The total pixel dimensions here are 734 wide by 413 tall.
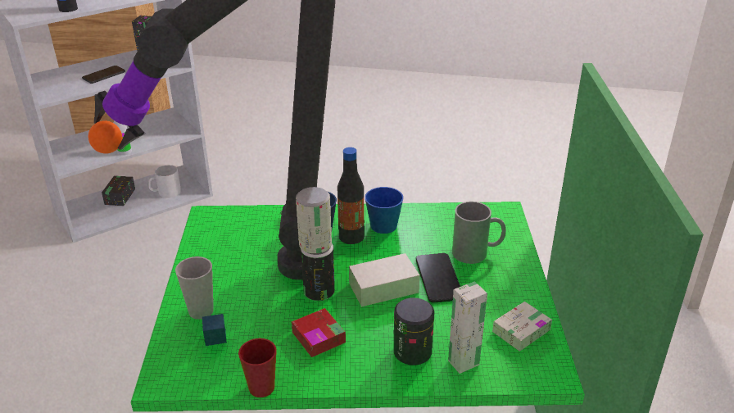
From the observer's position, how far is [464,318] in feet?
4.350

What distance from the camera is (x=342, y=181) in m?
1.657

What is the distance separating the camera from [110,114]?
55.24 inches

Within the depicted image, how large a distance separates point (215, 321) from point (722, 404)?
1.564 m

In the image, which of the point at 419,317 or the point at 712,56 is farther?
the point at 712,56

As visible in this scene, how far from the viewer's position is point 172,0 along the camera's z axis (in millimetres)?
2735

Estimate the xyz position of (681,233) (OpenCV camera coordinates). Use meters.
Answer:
(0.493, 0.042, 1.184)

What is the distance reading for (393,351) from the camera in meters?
1.442

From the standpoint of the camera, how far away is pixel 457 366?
1.402 metres

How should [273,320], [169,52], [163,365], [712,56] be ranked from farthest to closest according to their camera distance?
1. [712,56]
2. [273,320]
3. [163,365]
4. [169,52]

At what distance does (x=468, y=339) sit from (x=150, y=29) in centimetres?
78.0

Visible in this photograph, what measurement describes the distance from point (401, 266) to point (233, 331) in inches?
14.57

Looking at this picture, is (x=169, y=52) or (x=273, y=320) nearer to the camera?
(x=169, y=52)

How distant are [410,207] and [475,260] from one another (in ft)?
0.843

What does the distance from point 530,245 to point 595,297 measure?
190mm

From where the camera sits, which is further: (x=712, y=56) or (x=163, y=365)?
(x=712, y=56)

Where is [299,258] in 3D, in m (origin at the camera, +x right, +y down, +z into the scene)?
(-0.145, 0.112, 1.620)

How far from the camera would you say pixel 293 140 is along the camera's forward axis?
4.824 ft

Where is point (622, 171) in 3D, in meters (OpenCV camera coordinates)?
(0.489, -0.066, 1.439)

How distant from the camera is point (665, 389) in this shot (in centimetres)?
224.9

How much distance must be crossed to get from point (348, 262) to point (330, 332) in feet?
0.838

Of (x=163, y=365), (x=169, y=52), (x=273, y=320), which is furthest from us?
(x=273, y=320)

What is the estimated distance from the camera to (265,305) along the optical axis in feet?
5.128
